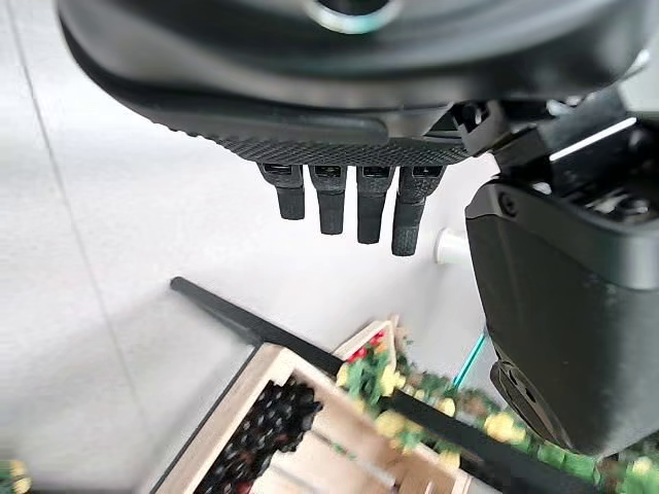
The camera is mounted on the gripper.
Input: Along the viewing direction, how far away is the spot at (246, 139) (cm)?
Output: around 6.8 centimeters
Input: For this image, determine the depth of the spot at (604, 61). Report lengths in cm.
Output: around 4.2 centimeters
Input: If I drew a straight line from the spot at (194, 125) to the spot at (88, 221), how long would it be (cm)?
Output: around 62.5 centimeters
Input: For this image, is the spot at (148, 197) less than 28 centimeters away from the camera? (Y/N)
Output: N
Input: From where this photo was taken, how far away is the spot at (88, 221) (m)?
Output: around 0.527 meters
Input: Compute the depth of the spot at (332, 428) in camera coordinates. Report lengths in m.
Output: around 0.514 meters
